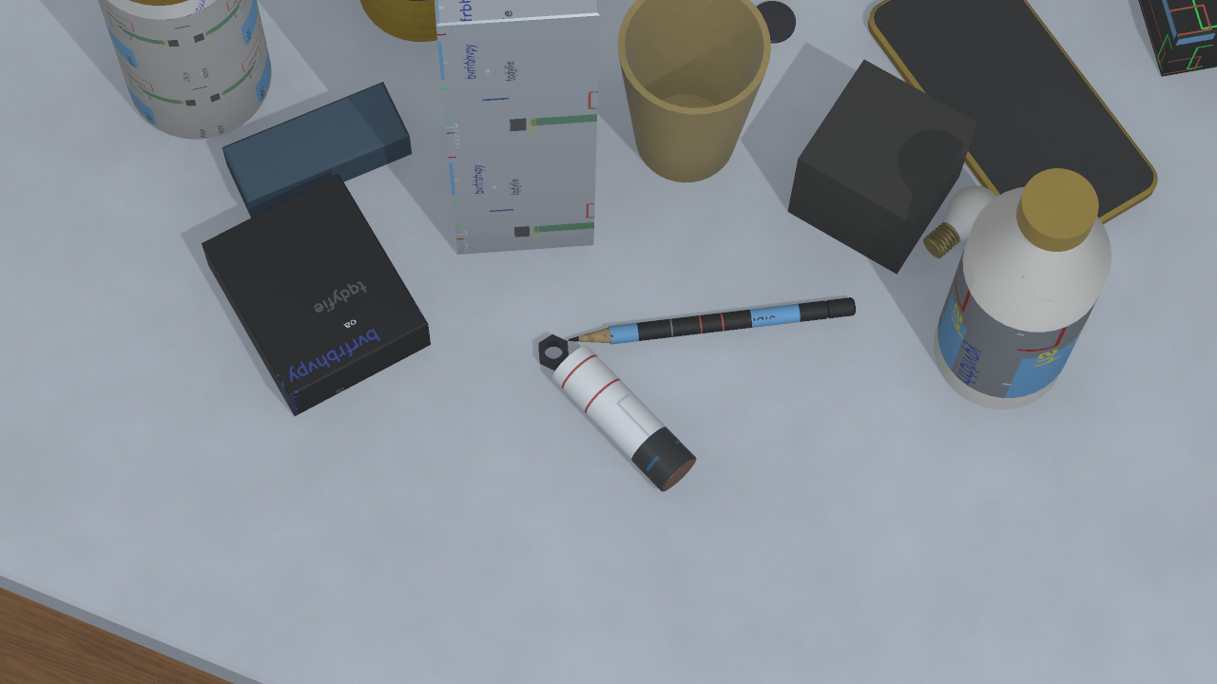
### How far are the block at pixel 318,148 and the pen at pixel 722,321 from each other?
7.7 inches

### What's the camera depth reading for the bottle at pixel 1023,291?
42.5 inches

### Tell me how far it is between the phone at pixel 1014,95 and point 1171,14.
3.1 inches

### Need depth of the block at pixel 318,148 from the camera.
47.4 inches

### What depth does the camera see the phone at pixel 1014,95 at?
48.6 inches

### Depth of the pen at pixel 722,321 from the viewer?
46.9 inches

